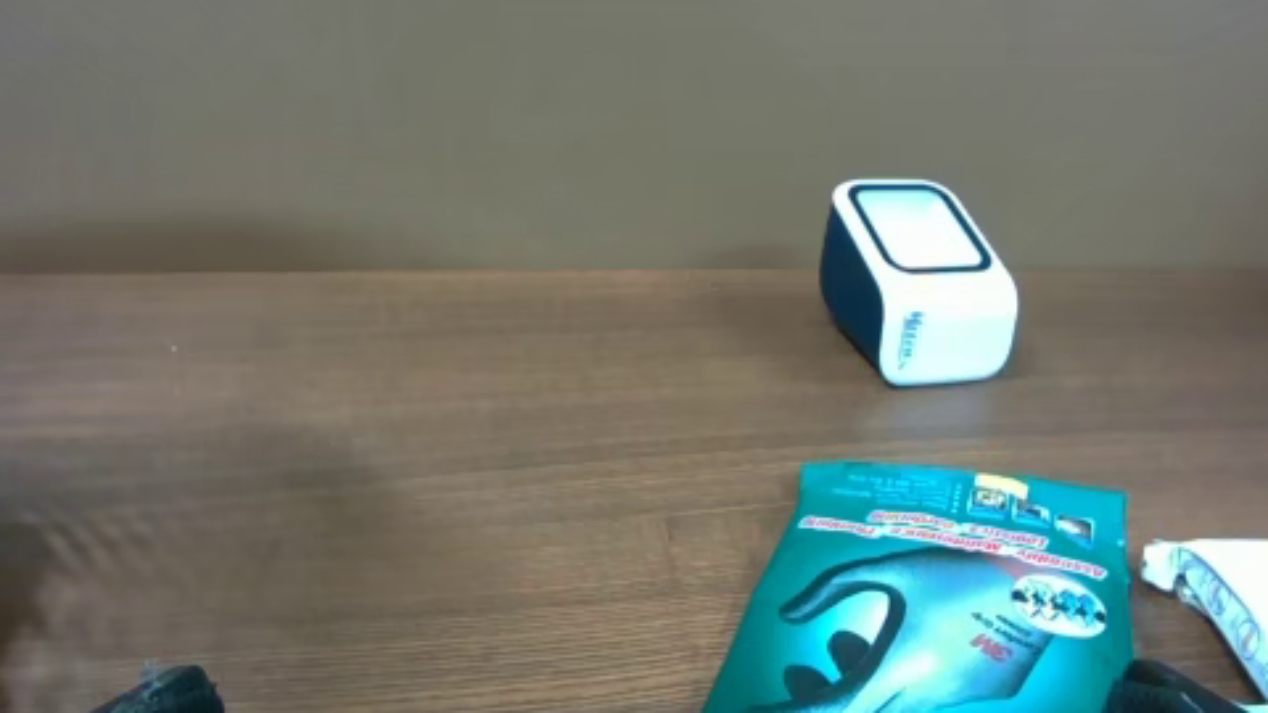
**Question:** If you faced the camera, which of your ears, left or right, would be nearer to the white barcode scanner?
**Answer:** left

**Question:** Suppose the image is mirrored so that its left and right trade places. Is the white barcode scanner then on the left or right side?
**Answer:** left

